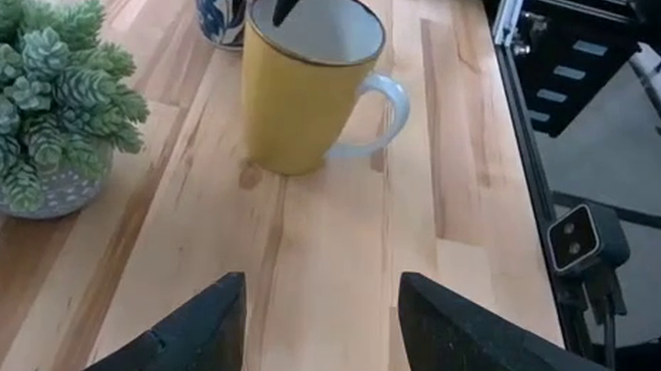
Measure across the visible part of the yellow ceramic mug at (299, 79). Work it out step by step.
Real span ≈ 10.2 cm
Edges: (243, 79), (390, 79)
Apparent span = 390 − 243 = 147 px
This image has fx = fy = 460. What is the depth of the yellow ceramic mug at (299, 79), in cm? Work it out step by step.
Depth = focal length × real span ÷ apparent span = 460 × 10.2 ÷ 147 = 31.9 cm
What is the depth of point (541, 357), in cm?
6.7
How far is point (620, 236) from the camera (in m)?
0.33
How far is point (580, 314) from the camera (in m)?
0.34
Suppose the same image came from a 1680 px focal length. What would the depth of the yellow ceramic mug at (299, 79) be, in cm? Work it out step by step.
Depth = focal length × real span ÷ apparent span = 1680 × 10.2 ÷ 147 = 116.6 cm
